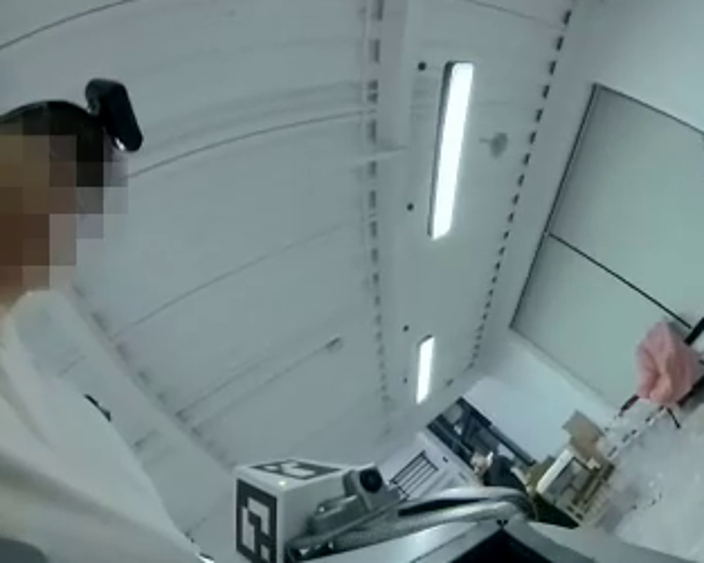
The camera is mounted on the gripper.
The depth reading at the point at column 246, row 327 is 2.47 metres.
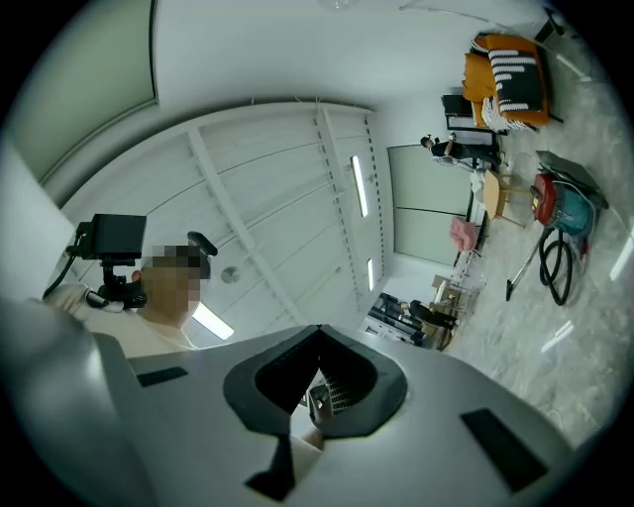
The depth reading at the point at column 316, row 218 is 2.56 metres.
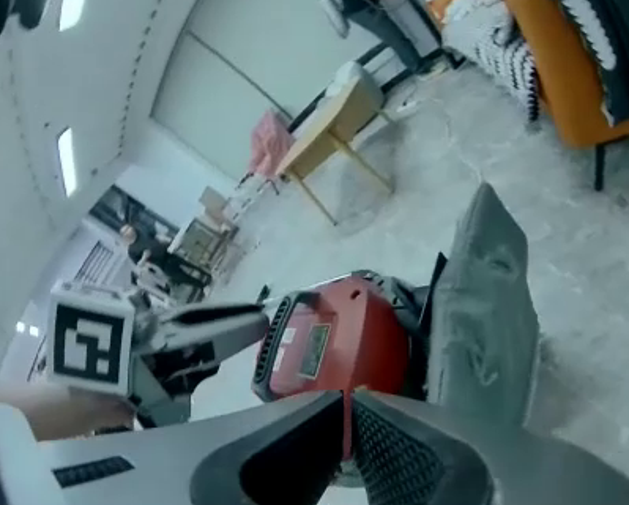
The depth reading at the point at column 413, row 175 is 1.09 metres.
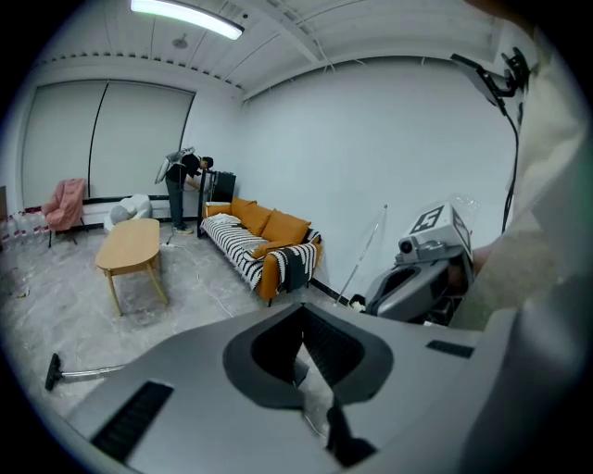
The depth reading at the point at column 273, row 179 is 1.86 metres.
